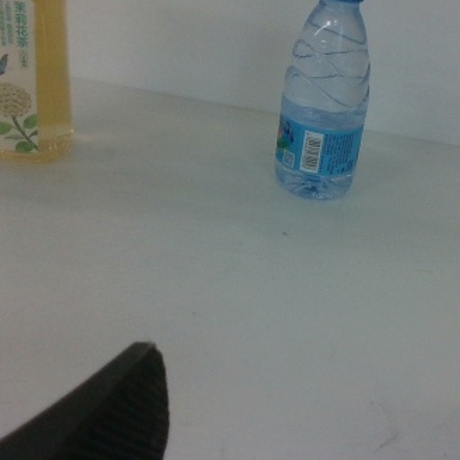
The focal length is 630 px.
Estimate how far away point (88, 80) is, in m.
0.63
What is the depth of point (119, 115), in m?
0.57
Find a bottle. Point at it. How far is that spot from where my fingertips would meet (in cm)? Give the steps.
Where the fingertips would meet: pixel (355, 383), depth ≈ 11.9 cm
Bottle: pixel (327, 73), depth ≈ 44.6 cm
Forward = object depth - fingertip depth = 44.6 - 11.9 = 32.7 cm
Right of the fingertips ≈ -0.1 cm
Down from the fingertips ≈ -13.1 cm
Straight-line distance = sqrt(forward^2 + right^2 + down^2) = sqrt(32.7^2 + (-0.1)^2 + (-13.1)^2) = 35.2 cm
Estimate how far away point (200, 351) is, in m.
0.34
